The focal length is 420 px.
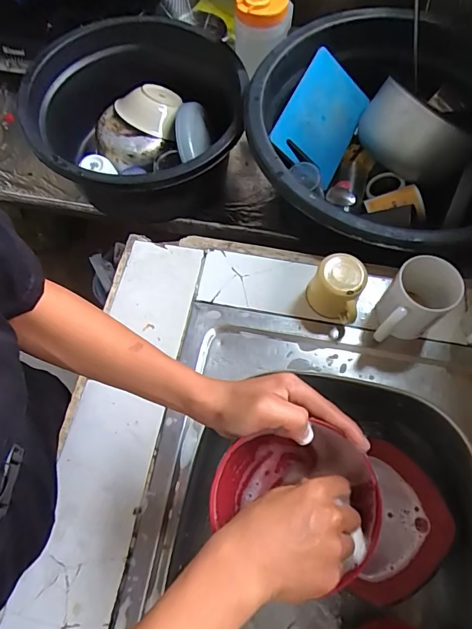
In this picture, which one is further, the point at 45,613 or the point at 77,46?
the point at 77,46

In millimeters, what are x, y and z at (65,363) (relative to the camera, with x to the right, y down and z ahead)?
(-163, 47, 400)

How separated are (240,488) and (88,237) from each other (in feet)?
3.349

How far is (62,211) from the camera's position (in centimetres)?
95.6

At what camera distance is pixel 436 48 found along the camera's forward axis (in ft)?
2.686

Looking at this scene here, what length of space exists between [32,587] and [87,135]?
2.800 feet

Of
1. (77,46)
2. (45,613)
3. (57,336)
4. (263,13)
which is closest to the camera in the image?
(57,336)

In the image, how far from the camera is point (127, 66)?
896 mm

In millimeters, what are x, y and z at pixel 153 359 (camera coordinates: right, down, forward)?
(-77, 42, 390)

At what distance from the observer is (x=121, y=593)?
1.522ft

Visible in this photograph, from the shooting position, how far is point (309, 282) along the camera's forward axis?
24.89 inches

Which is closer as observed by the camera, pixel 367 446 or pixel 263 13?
pixel 367 446

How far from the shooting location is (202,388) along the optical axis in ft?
1.243

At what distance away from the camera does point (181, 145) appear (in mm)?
832

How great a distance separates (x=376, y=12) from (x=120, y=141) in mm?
565

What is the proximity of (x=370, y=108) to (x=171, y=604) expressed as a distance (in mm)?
851

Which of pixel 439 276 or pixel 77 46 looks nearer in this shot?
pixel 439 276

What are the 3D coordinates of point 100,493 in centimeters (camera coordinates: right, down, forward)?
(-16.4, 21.8, 50.9)

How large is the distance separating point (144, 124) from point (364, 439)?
0.784 metres

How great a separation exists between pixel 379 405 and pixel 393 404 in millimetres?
23

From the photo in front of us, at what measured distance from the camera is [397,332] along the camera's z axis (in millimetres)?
597

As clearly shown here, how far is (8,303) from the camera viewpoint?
35.9cm

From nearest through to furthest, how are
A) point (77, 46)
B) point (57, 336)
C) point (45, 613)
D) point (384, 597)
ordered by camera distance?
point (57, 336), point (45, 613), point (384, 597), point (77, 46)
